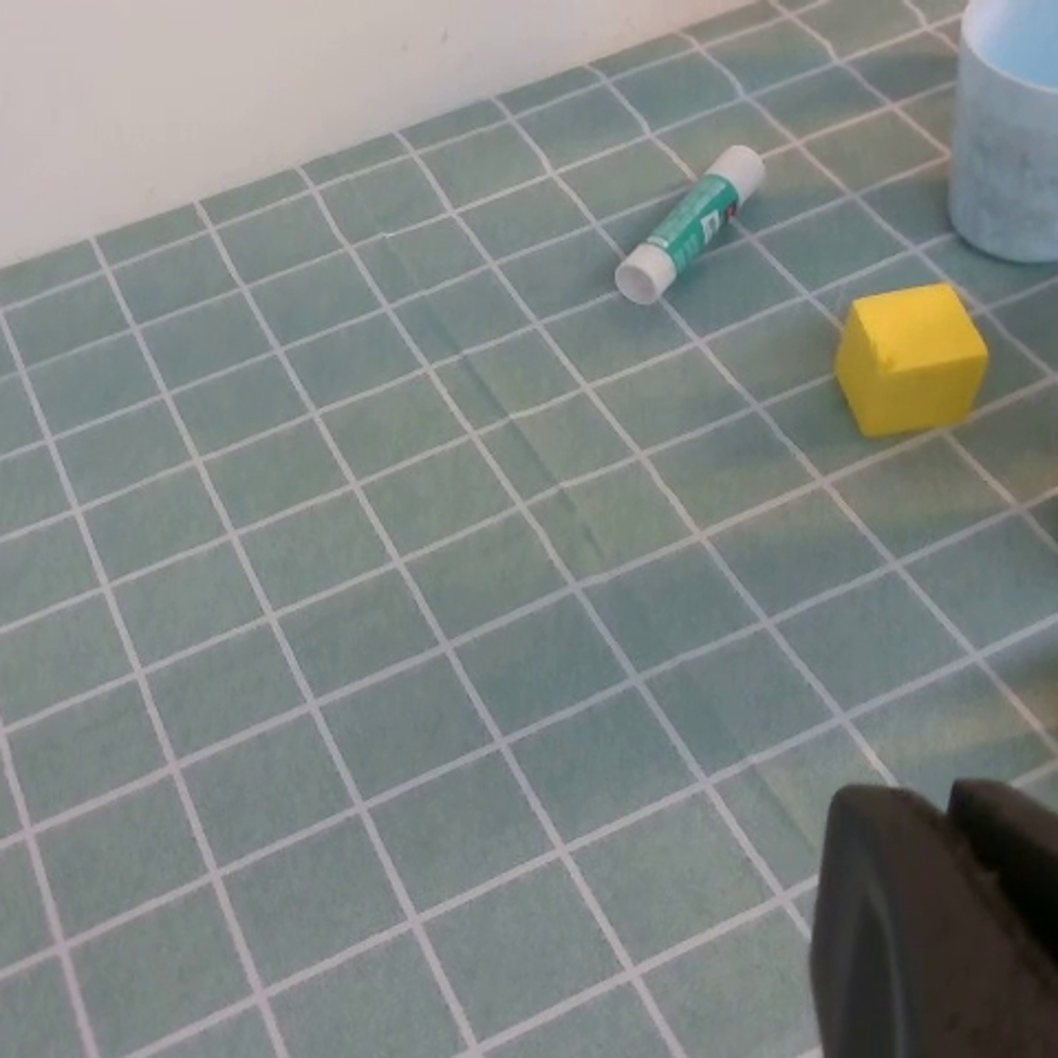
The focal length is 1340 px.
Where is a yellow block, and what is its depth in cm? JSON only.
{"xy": [913, 358], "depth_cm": 44.4}
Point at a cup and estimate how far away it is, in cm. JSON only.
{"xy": [1032, 60], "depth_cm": 50.2}
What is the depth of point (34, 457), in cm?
51.4
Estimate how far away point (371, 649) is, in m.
0.442
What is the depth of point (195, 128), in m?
0.574
